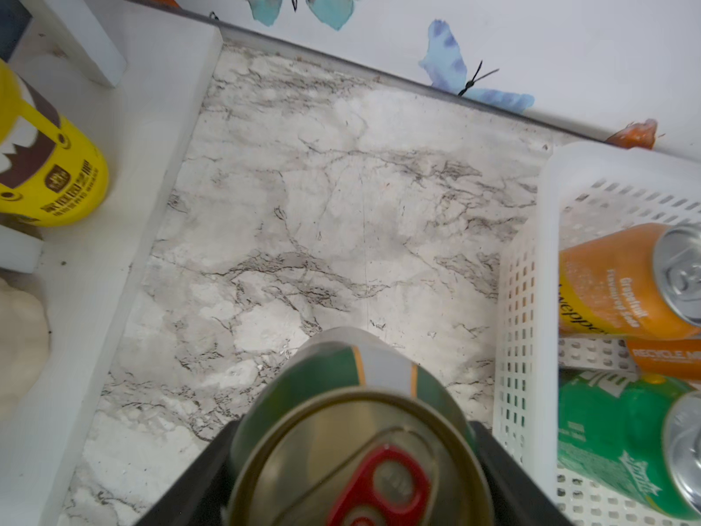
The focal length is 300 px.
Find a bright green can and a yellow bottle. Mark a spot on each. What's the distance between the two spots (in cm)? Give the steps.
Bright green can: at (658, 439), depth: about 13.7 cm
Yellow bottle: at (10, 156), depth: about 16.2 cm
Difference in the image plane: about 35.6 cm
Depth difference = 16.2 - 13.7 = 2.5 cm
Distance = sqrt(difference in the image plane^2 + depth difference^2) = sqrt(35.6^2 + 2.5^2) = 35.7 cm
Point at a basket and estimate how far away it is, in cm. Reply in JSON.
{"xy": [606, 189], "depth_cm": 20.0}
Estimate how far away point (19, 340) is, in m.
0.184
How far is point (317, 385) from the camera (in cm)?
6.6
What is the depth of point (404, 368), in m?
0.073
